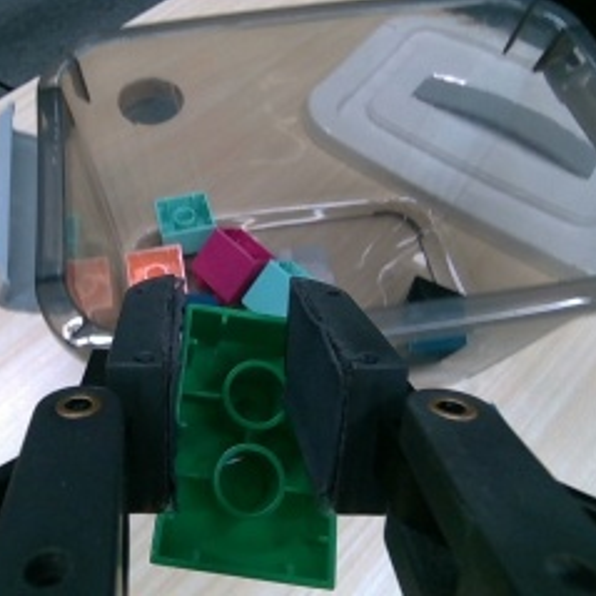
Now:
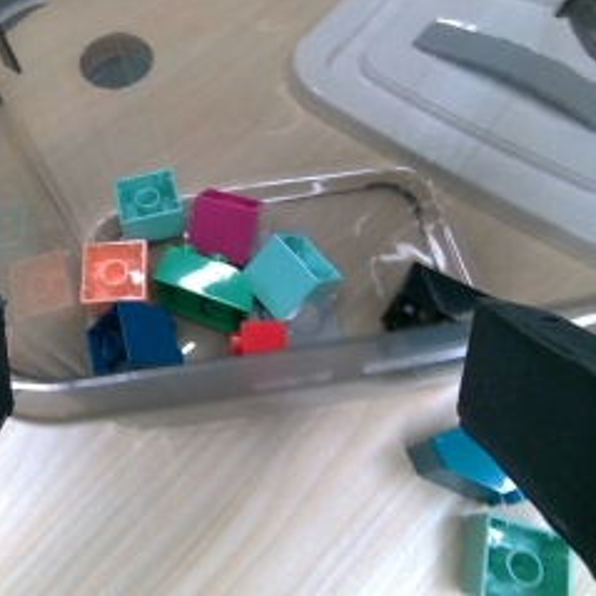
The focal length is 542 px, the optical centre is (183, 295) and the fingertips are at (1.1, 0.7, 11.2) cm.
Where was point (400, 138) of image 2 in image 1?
[402, 173]
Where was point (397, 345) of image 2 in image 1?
[412, 313]
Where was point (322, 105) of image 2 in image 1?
[334, 144]
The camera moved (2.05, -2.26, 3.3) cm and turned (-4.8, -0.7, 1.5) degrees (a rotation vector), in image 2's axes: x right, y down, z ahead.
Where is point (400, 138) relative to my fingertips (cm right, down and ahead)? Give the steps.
Match in image 1: (402, 173)
Lens distortion: small
With the camera's turn undone = (402, 173) rotated by (4.8, 0.7, -1.5) degrees = (411, 117)
Shift in y = 117 - 138 = -21 px
Pixels from centre = 117 - 295 = -178 px
Depth = (focal length * move down - pixels from centre * move ahead) / shift = (542 * (-2.26) - (-178) * 3.3) / (-21) = (-1224.92 - (-587.4)) / (-21) = -637.52 / (-21) = 30.4 cm
Right of the camera = (x - centre x) * depth / focal length = (400 - 183) * 30.4 / 542 = 12.2 cm
Down from the camera = (y - centre y) * depth / focal length = (138 - 295) * 30.4 / 542 = -8.8 cm
Offset = (right, down, depth) - fingertips = (12.2, -8.8, 30.4) - (1.1, 0.7, 11.2) = (11.1, -9.5, 19.2) cm
Between the fingers? no
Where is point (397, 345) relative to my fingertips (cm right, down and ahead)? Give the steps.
Match in image 1: (412, 313)
Lens distortion: small
With the camera's turn undone = (412, 313) rotated by (4.8, 0.7, -1.5) degrees = (420, 261)
Shift in y = 261 - 345 = -84 px
Pixels from centre = 261 - 295 = -34 px
Depth = (focal length * move down - pixels from centre * move ahead) / shift = (542 * (-2.26) - (-34) * 3.3) / (-84) = (-1224.92 - (-112.2)) / (-84) = -1112.72 / (-84) = 13.2 cm
Right of the camera = (x - centre x) * depth / focal length = (397 - 183) * 13.2 / 542 = 5.2 cm
Down from the camera = (y - centre y) * depth / focal length = (345 - 295) * 13.2 / 542 = 1.2 cm
Offset = (right, down, depth) - fingertips = (5.2, 1.2, 13.2) - (1.1, 0.7, 11.2) = (4.1, 0.5, 2.0) cm
Between the fingers? no
